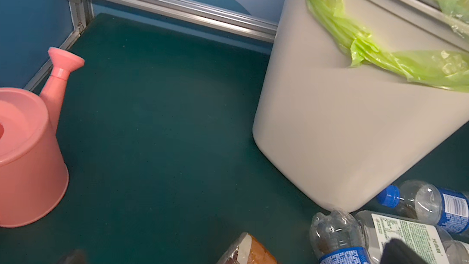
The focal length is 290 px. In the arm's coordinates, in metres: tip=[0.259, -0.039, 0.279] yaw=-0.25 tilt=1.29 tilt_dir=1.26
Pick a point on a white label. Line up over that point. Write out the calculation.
White label: pixel (420, 235)
Spot straight below the gripper: below the picture
Error right in the picture ≈ 0.311 m
Error up in the picture ≈ 0.121 m
Picture right, in the arm's axes = (cos(yaw), sin(yaw)) = (cos(-0.25), sin(-0.25)) = (0.969, -0.247)
Picture up, in the arm's axes = (-sin(yaw), cos(yaw)) = (0.247, 0.969)
Move = error right × picture right + error up × picture up = 0.311 × (0.969, -0.247) + 0.121 × (0.247, 0.969) = (0.331, 0.040) m
New position = tip + move = (0.259, -0.039) + (0.331, 0.040) = (0.590, 0.001) m
Distance to move = √(0.331² + 0.040²) = 0.333 m
Lined up already (within 0.02 m)? 0.333 ≥ 0.02, so no
